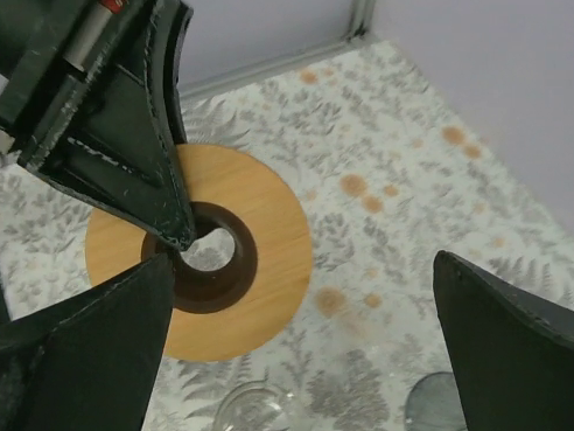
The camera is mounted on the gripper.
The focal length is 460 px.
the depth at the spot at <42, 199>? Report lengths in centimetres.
61.6
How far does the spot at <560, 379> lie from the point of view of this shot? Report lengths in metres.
0.073
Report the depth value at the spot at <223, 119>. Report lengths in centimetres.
70.9
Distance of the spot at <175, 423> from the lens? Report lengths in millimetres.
492
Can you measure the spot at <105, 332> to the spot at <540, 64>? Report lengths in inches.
25.5
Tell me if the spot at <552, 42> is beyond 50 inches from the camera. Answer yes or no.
no
